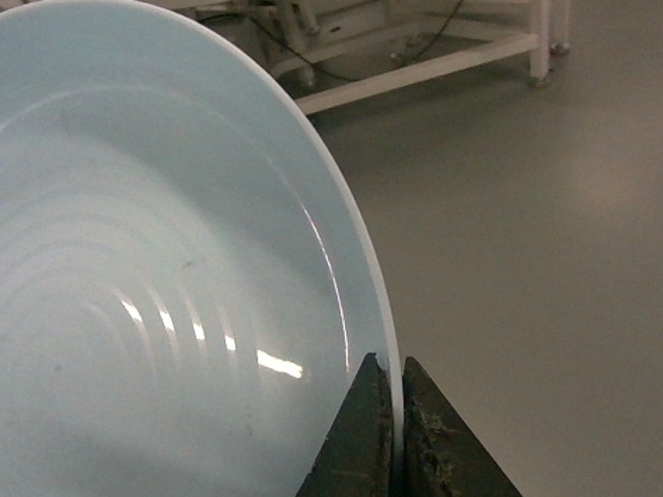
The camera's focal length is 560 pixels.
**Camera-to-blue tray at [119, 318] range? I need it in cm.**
13.3

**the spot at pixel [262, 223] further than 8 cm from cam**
yes

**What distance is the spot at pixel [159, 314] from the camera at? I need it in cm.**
12.7

